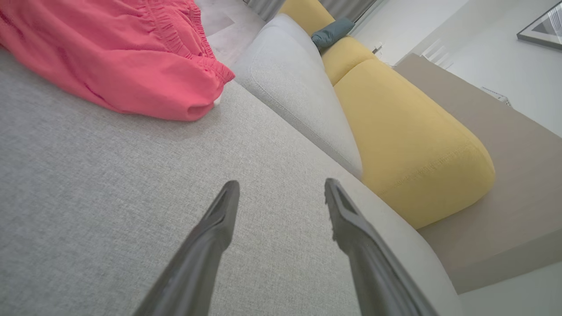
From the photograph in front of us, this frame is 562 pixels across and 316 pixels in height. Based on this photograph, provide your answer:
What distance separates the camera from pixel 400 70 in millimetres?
1642

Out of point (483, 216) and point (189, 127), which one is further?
point (483, 216)

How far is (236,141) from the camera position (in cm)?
27.8

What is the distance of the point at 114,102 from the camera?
0.590ft

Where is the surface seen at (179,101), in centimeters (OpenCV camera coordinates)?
(-9.7, -6.4, 20.4)

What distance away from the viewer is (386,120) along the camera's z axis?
928 millimetres

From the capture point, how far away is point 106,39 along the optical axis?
180 mm

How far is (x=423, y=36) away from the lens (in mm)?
1610

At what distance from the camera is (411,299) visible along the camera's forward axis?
0.05 meters

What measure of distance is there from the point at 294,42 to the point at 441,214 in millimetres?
1158

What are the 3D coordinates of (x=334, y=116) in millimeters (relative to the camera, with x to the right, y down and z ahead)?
(204, -196, 819)

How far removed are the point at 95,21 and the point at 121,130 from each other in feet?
0.31

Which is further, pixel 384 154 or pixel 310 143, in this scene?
pixel 384 154

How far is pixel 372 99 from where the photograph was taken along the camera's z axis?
110.3 cm

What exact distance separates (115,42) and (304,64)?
3.116ft

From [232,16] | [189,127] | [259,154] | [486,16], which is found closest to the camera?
[189,127]

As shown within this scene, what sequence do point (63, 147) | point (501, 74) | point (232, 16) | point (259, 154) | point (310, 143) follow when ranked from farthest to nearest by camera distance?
point (232, 16) → point (501, 74) → point (310, 143) → point (259, 154) → point (63, 147)

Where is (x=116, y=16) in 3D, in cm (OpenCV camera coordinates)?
(-15.4, -14.1, 19.0)

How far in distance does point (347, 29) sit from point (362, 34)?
0.72 metres

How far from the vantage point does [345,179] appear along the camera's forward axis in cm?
46.2

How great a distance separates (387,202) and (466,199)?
10.48 inches

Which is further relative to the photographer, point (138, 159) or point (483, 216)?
point (483, 216)

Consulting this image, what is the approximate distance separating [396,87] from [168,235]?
3.820 ft
